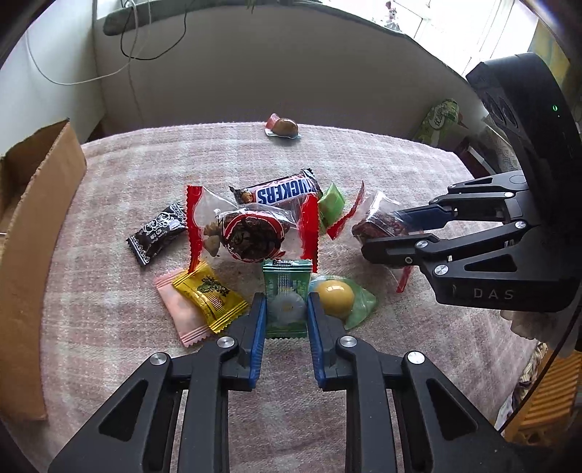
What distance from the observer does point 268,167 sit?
200mm

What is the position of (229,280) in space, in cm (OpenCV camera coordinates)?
(-3.7, 2.5, 14.0)

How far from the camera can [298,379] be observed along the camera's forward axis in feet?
0.376

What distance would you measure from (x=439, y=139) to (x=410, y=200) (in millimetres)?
703

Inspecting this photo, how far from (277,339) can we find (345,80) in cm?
70.1

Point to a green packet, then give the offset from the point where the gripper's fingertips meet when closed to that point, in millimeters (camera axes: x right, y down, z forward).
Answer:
(286, 302), offset (0, -3, -15)

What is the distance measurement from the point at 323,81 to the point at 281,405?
0.709 m

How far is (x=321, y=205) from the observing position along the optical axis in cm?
17.1

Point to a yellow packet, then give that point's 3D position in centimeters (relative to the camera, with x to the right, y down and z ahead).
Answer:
[209, 296], at (-4.4, 3.2, 12.1)

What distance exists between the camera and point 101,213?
142 mm

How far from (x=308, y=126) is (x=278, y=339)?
0.801 ft

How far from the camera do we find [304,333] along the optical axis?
0.116 metres

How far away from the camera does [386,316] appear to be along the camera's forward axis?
147 mm

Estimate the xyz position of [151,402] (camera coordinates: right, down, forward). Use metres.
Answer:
(-0.040, 0.047, 0.044)

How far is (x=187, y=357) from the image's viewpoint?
0.071 metres

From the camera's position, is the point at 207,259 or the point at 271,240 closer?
the point at 271,240

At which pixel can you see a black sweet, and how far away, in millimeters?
(158, 233), 136 millimeters

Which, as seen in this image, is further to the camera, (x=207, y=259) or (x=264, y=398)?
(x=207, y=259)

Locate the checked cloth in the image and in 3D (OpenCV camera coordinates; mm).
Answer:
(109,327), at (-115, 56, 104)

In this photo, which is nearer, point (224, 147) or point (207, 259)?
point (207, 259)

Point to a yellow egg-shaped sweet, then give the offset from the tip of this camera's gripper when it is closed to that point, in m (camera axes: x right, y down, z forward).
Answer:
(335,298), offset (0.030, 0.000, 0.000)

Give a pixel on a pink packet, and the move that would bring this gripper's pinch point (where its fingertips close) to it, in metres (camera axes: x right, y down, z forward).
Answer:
[178, 313], offset (-0.064, 0.008, -0.013)

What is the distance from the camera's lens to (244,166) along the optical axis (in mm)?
196
